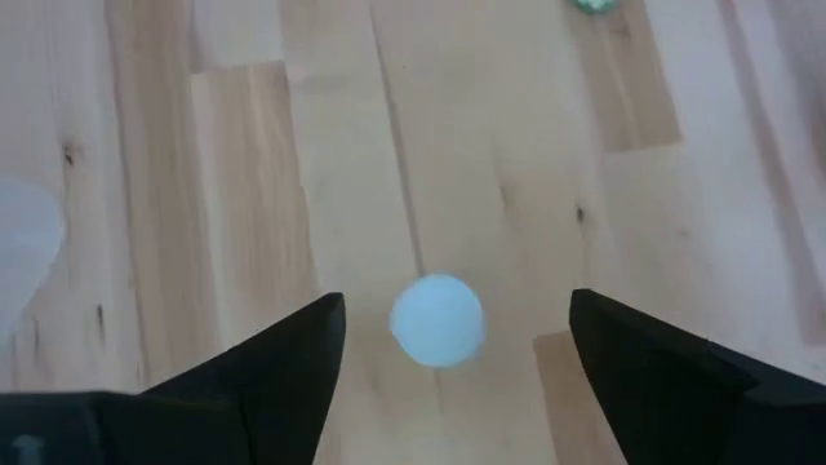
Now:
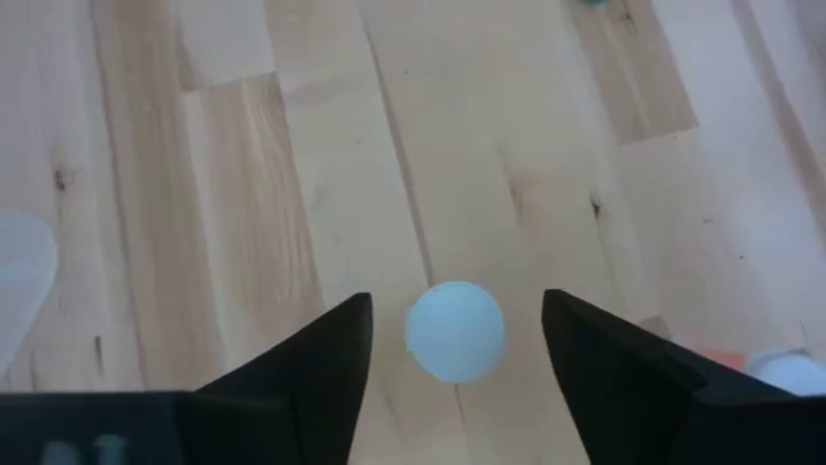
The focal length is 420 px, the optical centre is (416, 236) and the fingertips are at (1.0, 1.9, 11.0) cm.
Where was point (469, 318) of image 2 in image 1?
[452, 309]
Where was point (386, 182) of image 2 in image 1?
[383, 176]
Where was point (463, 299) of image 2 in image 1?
[447, 291]
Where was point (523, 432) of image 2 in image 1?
[496, 414]
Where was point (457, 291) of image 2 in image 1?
[442, 283]
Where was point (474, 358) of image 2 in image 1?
[454, 346]
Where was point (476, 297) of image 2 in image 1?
[459, 290]
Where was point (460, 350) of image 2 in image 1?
[442, 338]
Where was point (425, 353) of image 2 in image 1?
[409, 339]
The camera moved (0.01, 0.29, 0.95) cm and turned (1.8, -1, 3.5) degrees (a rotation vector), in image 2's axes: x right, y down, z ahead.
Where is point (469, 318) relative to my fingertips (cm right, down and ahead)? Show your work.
In image 1: (452, 309)
Lens distortion: small
With the camera's turn undone = (452, 309) rotated by (-1.8, 1, -3.5) degrees = (464, 320)
Disparity in x = 464 - 469 = -5 px, too small to triangulate
Estimated depth: about 10.9 cm
Right of the camera = (x - centre x) * depth / focal length = (469 - 416) * 10.9 / 420 = 1.4 cm
Down from the camera = (y - centre y) * depth / focal length = (318 - 236) * 10.9 / 420 = 2.1 cm
Offset = (right, down, depth) - fingertips = (1.4, 2.1, 10.9) - (1.0, 1.9, 11.0) = (0.4, 0.2, -0.1) cm
Would the fingertips close on that exact spot? yes
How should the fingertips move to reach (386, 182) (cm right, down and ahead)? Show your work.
In image 1: (383, 176)
Lens distortion: small
With the camera's turn undone = (383, 176) rotated by (-1.8, 1, -3.5) degrees = (387, 191)
Disparity in y = 191 - 182 = 9 px, too small to triangulate
Estimated depth: about 18.1 cm
Right of the camera = (x - centre x) * depth / focal length = (386 - 416) * 18.1 / 420 = -1.3 cm
Down from the camera = (y - centre y) * depth / focal length = (182 - 236) * 18.1 / 420 = -2.3 cm
Offset = (right, down, depth) - fingertips = (-1.3, -2.3, 18.1) - (1.0, 1.9, 11.0) = (-2.3, -4.2, 7.1) cm
Would the fingertips close on that exact spot? no
